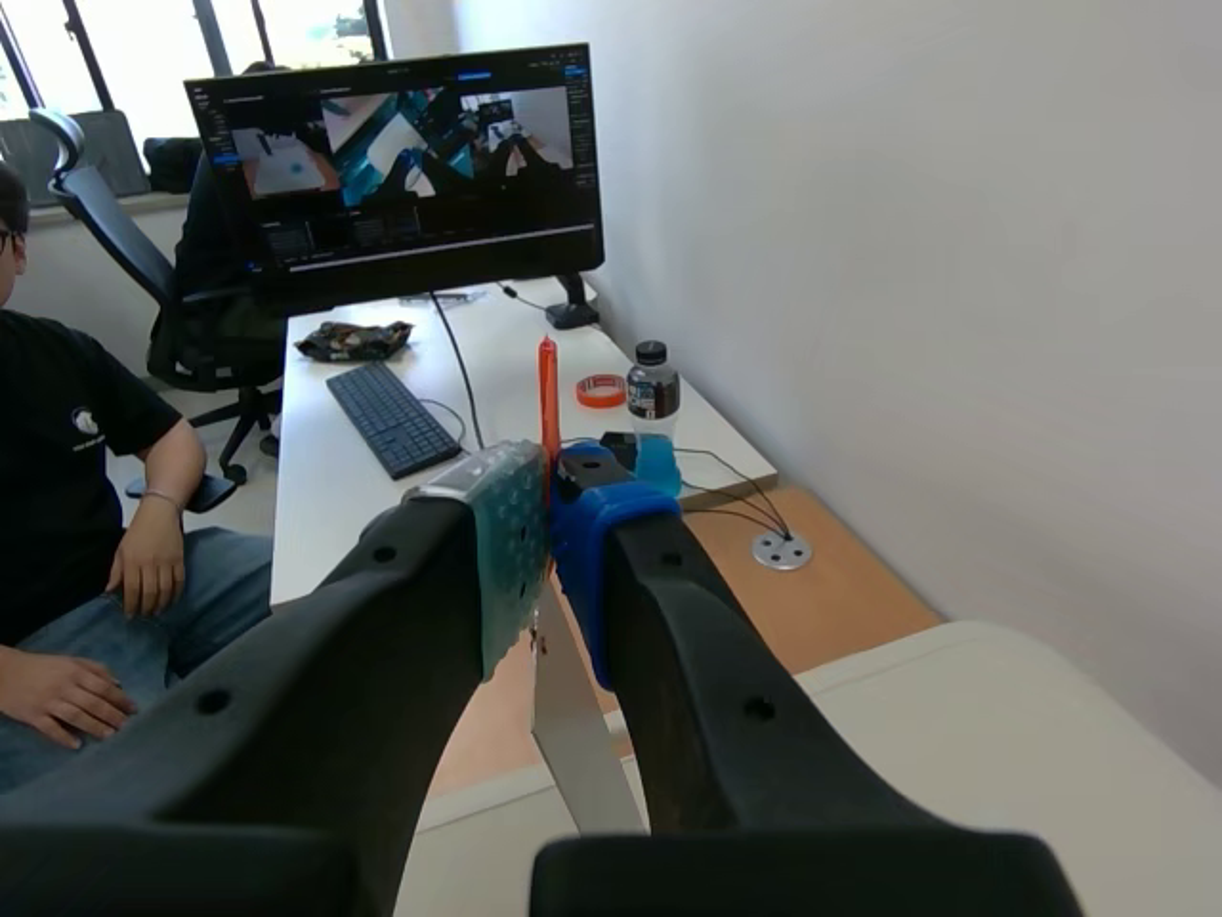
After a horizontal mirror of the image, is the bottle at (652, 381) found to the left or right of the monitor?
=> Left.
Compared with the bottle at (652, 381), which side edge of the frame is the monitor closer to, right or left?
=> Left.
Viewed in portrait after a clockwise quarter-turn, does the keyboard at (392, 421) lie toward the top or bottom?
=> Top.
Should a rope on the keyboard at (392, 421) be pulled rightwards to centre it in the frame?
=> Yes.
